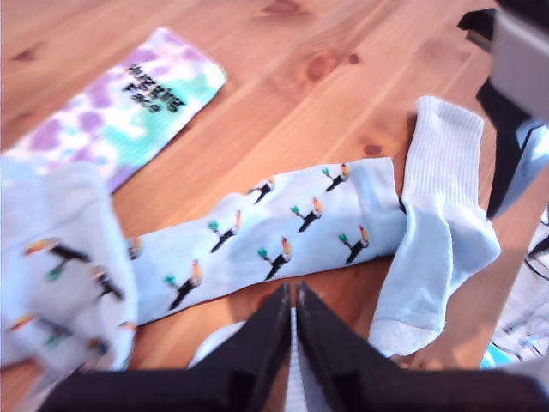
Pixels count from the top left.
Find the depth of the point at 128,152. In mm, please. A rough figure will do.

approximately 257 millimetres

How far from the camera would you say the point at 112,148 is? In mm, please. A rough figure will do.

approximately 255 millimetres

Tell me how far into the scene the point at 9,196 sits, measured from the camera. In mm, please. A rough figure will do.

approximately 224 millimetres

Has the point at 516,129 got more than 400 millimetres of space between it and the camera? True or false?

false

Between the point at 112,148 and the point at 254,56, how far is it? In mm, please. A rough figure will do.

approximately 144 millimetres

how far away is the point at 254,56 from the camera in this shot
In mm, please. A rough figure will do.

approximately 326 millimetres

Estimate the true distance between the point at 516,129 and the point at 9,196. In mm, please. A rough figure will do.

approximately 277 millimetres

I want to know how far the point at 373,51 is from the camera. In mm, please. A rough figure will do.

approximately 363 millimetres

